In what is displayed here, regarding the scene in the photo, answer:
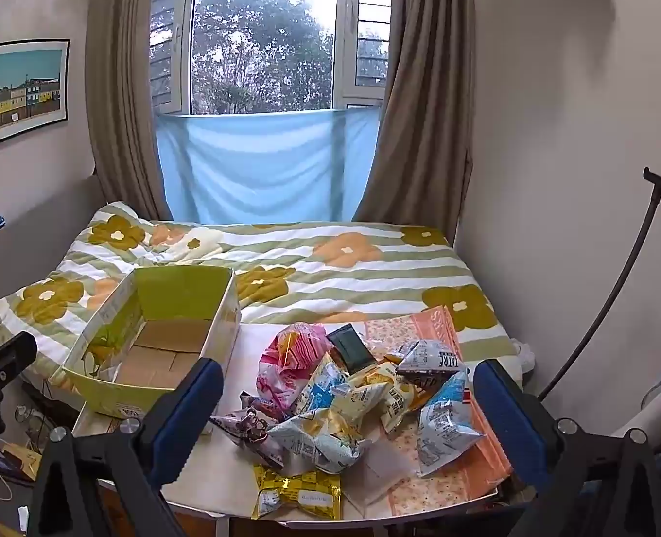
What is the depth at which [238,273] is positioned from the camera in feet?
2.969

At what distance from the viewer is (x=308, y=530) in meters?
0.243

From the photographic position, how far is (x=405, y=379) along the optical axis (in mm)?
344

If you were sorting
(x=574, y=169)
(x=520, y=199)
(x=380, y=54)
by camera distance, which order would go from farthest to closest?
(x=380, y=54) > (x=520, y=199) > (x=574, y=169)

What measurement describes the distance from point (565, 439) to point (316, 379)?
32.0cm

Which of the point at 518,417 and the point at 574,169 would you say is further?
the point at 574,169

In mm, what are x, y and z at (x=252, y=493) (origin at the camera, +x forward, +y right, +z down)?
(250, -90, 244)

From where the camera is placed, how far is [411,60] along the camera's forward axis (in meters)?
1.024

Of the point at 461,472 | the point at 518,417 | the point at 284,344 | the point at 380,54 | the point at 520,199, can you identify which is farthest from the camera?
the point at 380,54

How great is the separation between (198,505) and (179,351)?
255 mm

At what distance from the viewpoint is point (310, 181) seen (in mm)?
1359

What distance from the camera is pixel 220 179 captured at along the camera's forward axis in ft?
4.312

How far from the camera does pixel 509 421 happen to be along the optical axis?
3.02 inches

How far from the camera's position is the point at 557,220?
61.2 centimetres

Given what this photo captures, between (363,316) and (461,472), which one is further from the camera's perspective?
(363,316)

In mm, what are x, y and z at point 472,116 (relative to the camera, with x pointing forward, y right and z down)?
(1051, 600, -660)

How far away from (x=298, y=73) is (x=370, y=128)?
447 mm

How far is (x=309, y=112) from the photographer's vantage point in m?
1.236

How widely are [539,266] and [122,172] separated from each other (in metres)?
1.689

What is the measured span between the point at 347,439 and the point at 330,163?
4.152 feet

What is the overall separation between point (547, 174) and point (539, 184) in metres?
0.046

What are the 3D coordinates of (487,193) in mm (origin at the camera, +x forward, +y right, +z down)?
(997, 596, -292)

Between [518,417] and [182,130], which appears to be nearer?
[518,417]
